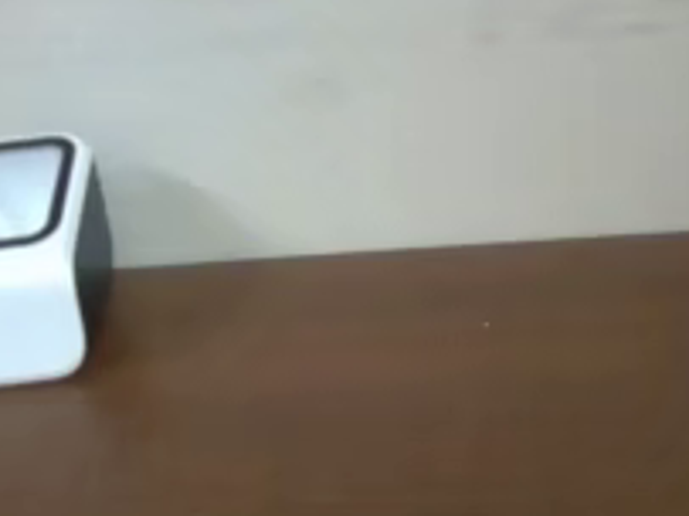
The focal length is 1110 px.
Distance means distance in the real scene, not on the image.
How far is the spot at (x=293, y=32) to the spot at (x=283, y=39)? Reply in plain English.
approx 0.7 centimetres
How far is the spot at (x=619, y=32) to the spot at (x=663, y=371)? Reply in plain English.
approx 19.3 centimetres
How far is the spot at (x=687, y=341) to the spot at (x=154, y=456)? Reply in plain English.
approx 24.6 centimetres
Of the spot at (x=687, y=341) and the spot at (x=361, y=504), is the latter farther from the camera? Write 1 for yes and 0 for no.
0
How much distance separates the camera from the spot at (x=663, y=371)? Reply in plain English.
48.2 centimetres or so.
Is the spot at (x=619, y=32) further back in the scene than the spot at (x=154, y=456)? Write 1 for yes and 0 for no.
1
Camera-to-spot at (x=293, y=32) range? Reply in plain English.
Looks like 59.9 centimetres.
How far into the scene is the spot at (x=283, y=39), counting from the camera? Reply in plain English.
The spot at (x=283, y=39) sits about 60.1 centimetres away.
